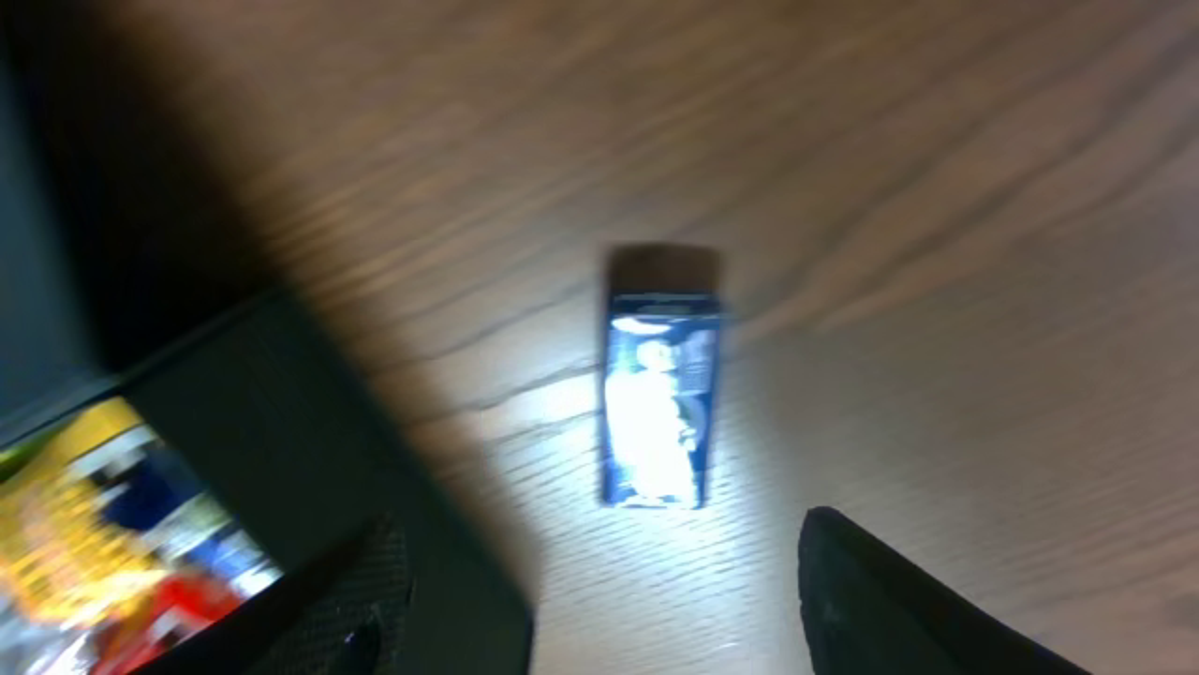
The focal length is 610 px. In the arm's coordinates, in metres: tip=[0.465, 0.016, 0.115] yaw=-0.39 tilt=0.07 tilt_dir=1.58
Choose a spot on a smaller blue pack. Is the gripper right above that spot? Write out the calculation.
Smaller blue pack: at (664, 325)
Going straight down, the gripper lands at: (604, 328)
Error right in the image ≈ 0.019 m
Error up in the image ≈ 0.002 m
Image right, in the arm's axes = (cos(yaw), sin(yaw)) = (cos(-0.39), sin(-0.39)) = (0.925, -0.380)
Image up, in the arm's axes = (-sin(yaw), cos(yaw)) = (0.380, 0.925)
Move = error right * image right + error up * image up = 0.019 * (0.925, -0.380) + 0.002 * (0.380, 0.925) = (0.018, -0.005) m
Target = tip + move = (0.465, 0.016) + (0.018, -0.005) = (0.483, 0.011) m
Distance to move = sqrt(0.018^2 + (-0.005)^2) = 0.019 m
Lined up (within 0.02 m)? 0.019 < 0.02, so yes
